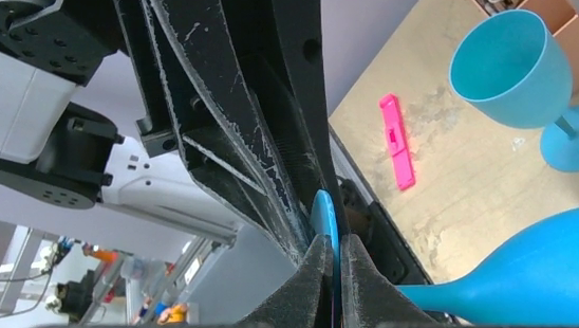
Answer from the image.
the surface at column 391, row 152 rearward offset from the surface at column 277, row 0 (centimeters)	48.0
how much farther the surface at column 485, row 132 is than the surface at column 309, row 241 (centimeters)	36.6
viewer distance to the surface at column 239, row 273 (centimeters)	86.3
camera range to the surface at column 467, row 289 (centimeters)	15.7
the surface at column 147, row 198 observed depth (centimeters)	50.8
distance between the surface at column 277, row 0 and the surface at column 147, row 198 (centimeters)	38.6
